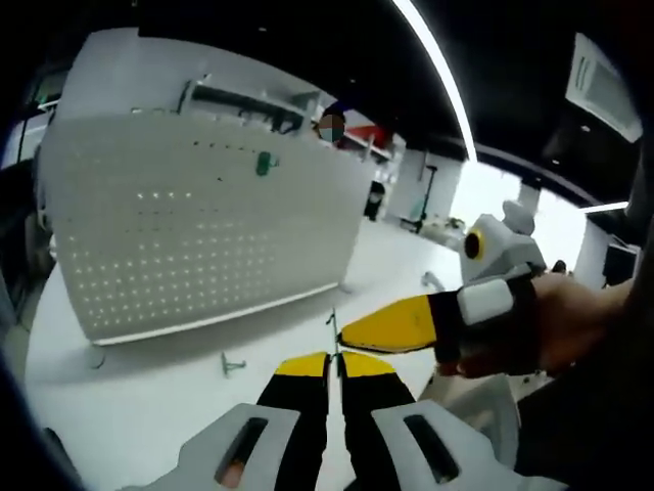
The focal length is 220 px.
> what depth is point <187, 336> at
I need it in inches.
The depth is 12.8 inches.
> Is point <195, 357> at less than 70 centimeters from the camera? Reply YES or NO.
YES
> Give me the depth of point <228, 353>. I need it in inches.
It's about 12.9 inches away.
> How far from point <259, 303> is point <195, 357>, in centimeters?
It comes to 20.1 centimeters.
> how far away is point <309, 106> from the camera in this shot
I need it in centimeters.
Looks like 234.9 centimeters.
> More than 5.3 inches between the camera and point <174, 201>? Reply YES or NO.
YES
